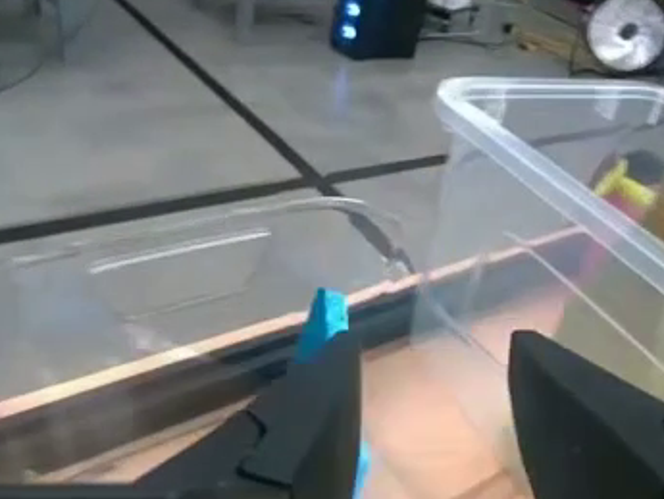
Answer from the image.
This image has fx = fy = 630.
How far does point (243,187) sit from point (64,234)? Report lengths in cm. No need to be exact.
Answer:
59 cm
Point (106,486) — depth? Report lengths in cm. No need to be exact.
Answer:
4 cm
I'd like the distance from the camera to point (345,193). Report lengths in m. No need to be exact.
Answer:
2.22 m
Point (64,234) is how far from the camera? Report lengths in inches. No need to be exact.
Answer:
69 in
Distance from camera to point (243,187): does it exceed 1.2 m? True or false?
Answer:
true
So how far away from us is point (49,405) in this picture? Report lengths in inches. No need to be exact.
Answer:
10 in
